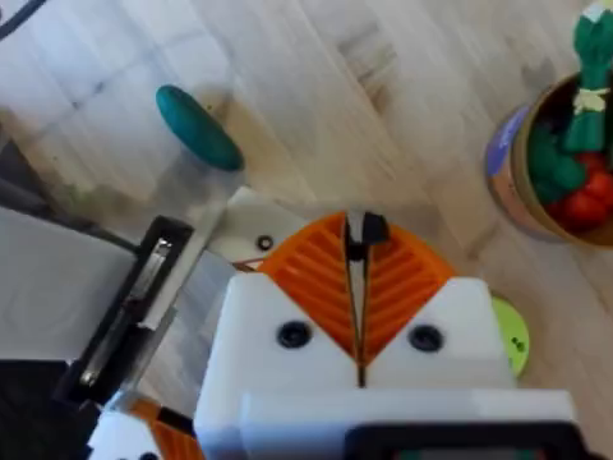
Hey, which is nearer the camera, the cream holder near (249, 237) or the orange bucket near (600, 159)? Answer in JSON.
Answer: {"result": "cream holder"}
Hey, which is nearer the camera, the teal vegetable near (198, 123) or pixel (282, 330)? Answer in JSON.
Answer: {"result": "pixel (282, 330)"}
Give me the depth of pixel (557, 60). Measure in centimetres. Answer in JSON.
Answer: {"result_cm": 44.6}
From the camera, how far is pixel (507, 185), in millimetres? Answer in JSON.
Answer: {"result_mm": 382}
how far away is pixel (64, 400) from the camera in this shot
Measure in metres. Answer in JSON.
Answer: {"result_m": 0.228}
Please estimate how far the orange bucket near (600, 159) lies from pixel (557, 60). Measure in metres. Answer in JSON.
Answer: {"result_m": 0.127}
